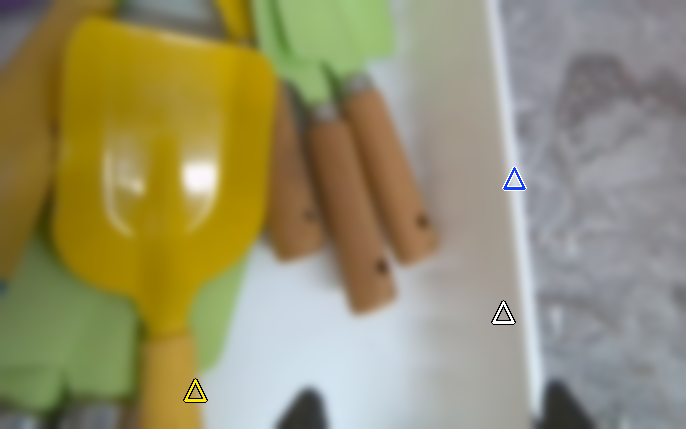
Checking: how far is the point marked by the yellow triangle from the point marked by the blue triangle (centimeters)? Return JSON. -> {"value_cm": 13.8}
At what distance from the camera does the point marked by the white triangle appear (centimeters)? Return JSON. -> {"value_cm": 18.2}
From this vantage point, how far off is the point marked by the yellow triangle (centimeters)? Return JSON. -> {"value_cm": 17.6}
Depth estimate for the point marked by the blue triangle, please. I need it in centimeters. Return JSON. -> {"value_cm": 17.5}
